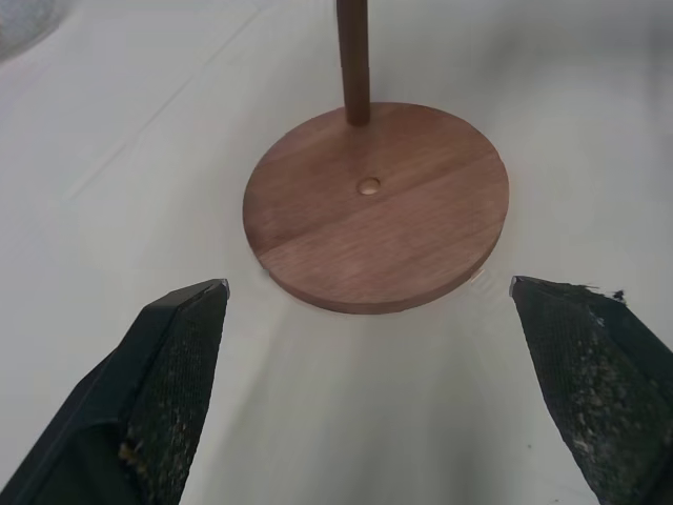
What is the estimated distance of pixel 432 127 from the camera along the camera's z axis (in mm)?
229

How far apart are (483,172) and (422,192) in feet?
0.106

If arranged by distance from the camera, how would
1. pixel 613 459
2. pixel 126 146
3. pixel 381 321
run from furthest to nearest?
pixel 126 146
pixel 381 321
pixel 613 459

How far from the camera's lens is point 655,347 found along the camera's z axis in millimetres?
64

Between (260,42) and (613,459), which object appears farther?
(260,42)

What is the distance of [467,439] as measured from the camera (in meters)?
0.149

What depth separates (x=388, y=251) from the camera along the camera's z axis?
0.190 meters

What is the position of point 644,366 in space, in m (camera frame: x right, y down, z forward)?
(0.046, 0.017, 0.062)

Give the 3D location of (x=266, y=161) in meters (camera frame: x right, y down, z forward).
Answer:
(-0.040, -0.053, 0.237)

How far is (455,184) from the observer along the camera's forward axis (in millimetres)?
204

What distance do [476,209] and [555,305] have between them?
11.7 cm

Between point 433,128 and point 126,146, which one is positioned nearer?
point 433,128

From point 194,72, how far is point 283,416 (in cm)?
29.1

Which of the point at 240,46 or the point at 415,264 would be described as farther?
the point at 240,46

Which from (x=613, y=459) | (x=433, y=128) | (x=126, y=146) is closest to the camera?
(x=613, y=459)

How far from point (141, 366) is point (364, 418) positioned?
116 mm

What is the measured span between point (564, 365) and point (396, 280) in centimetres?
10.4

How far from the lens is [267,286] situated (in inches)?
8.01

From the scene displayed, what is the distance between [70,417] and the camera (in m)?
0.057

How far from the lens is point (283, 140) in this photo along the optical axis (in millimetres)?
245

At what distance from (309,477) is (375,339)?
0.060 m

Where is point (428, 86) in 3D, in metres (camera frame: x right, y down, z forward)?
(0.058, -0.106, 0.262)

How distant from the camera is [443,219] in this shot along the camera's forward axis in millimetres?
195
